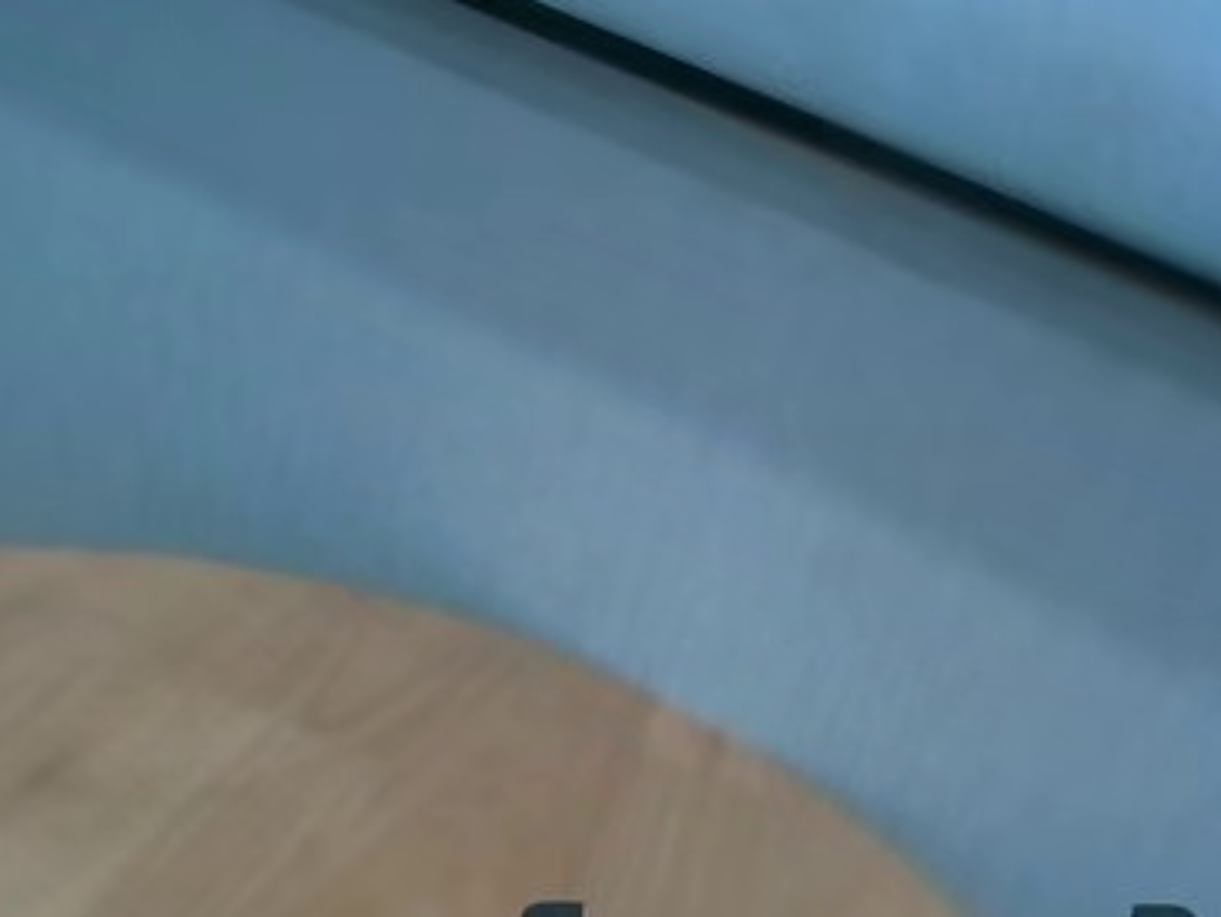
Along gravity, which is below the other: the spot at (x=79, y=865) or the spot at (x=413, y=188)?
the spot at (x=79, y=865)

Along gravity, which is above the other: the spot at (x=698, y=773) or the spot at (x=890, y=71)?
the spot at (x=890, y=71)

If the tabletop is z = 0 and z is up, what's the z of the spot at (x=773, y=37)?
26.7 centimetres

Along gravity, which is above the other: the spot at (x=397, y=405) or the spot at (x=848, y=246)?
the spot at (x=848, y=246)

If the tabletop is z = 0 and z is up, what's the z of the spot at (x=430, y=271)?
13.1 centimetres

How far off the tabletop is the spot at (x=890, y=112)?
25.8 centimetres

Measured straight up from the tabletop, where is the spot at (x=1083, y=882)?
1.7 centimetres

